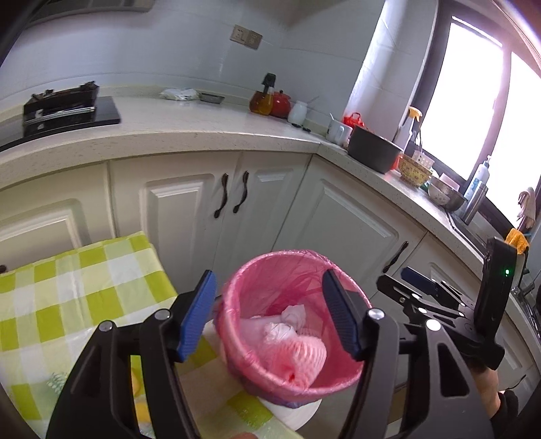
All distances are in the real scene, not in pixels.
Query: Distance, the spot at pixel (334, 67) to the spot at pixel (157, 170)? No need to be exact.
Result: Approximately 85cm.
Query: With the spot at pixel (334, 67) as zero, what's the depth of the spot at pixel (397, 122)? No need to be exact.
Result: Approximately 17cm.
Query: Is the spot at pixel (224, 211) further back in the scene than the spot at pixel (157, 170)? (yes/no)
Result: Yes.
Query: Depth reading at the spot at pixel (140, 90)? No need to be exact.
Result: Approximately 58cm.
Query: So how far away from us is the spot at pixel (123, 263) in this picture? No need to be exact.
Result: Approximately 29cm.
